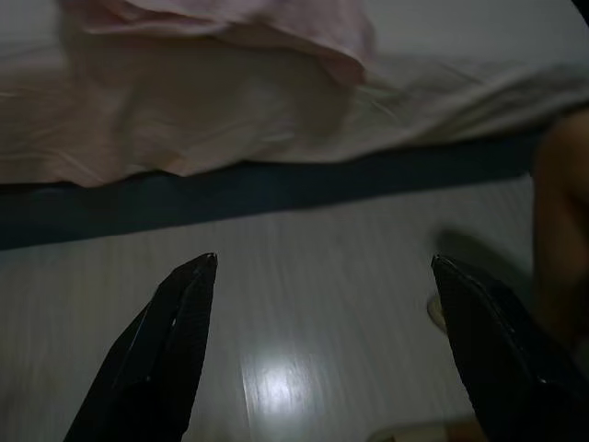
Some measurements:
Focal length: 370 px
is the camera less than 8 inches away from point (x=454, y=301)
Yep.
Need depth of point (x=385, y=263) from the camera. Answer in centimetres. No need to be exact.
Approximately 88 centimetres.
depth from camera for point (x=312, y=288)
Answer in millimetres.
Approximately 827 millimetres.
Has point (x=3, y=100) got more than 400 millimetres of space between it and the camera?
Yep.
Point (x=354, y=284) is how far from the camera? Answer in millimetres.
Approximately 845 millimetres.
